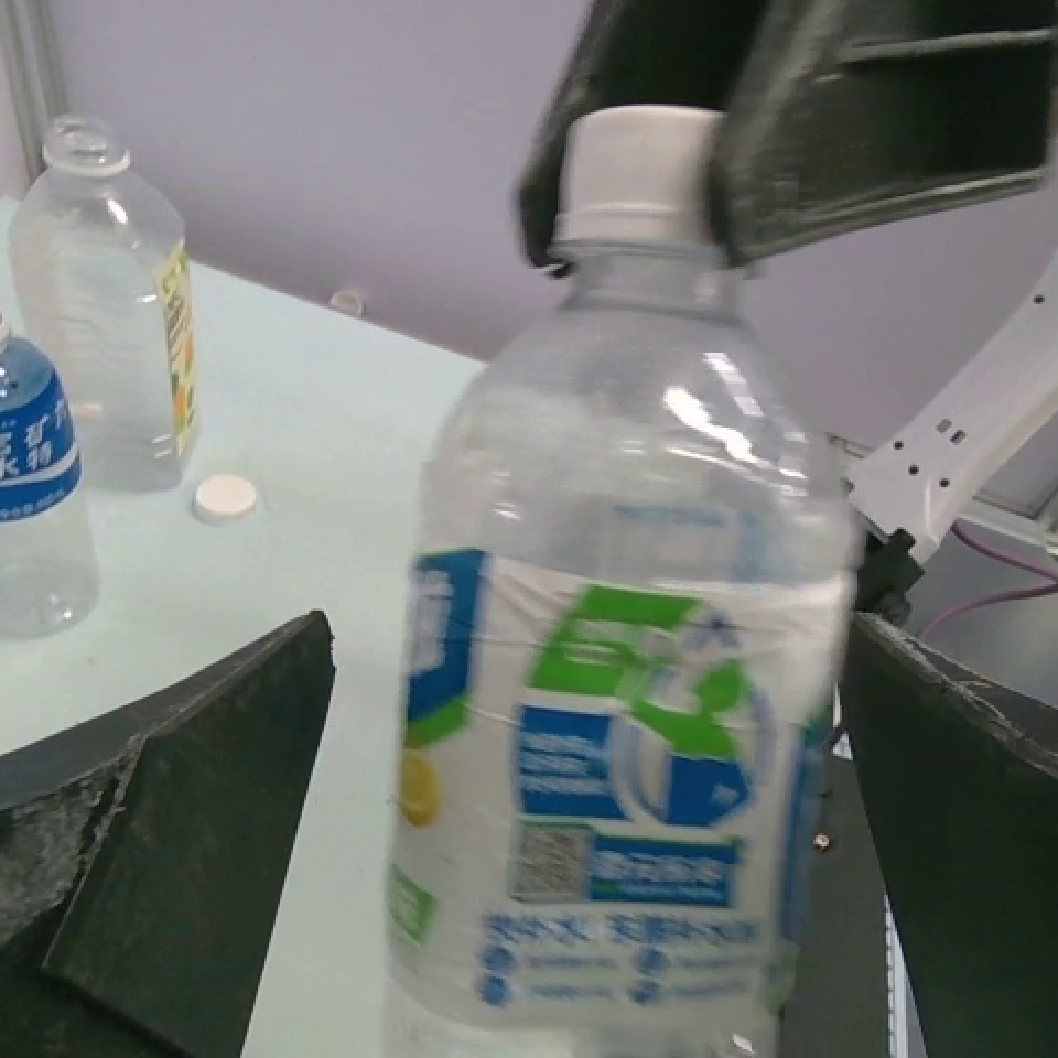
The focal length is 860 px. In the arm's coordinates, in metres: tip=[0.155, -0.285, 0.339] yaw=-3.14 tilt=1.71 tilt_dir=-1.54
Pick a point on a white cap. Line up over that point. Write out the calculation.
White cap: pixel (635, 159)
Where the gripper would land: (581, 637)
Offset right in the image ≈ -0.009 m, after correcting for the viewing angle (in raw pixels, the point is right of the landing spot)
Offset up in the image ≈ 0.024 m
Image right, in the arm's axes = (cos(yaw), sin(yaw)) = (cos(-3.14), sin(-3.14)) = (-1.000, -0.002)
Image up, in the arm's axes = (-sin(yaw), cos(yaw)) = (0.002, -1.000)
Move = offset right · image right + offset up · image up = -0.009 · (-1.000, -0.002) + 0.024 · (0.002, -1.000) = (0.009, -0.024) m
New position = tip + move = (0.155, -0.285) + (0.009, -0.024) = (0.164, -0.309) m
Length of the move = √(0.009² + (-0.024)²) = 0.026 m
Lined up to begin with (within 0.02 m)? 0.026 ≥ 0.02, so no
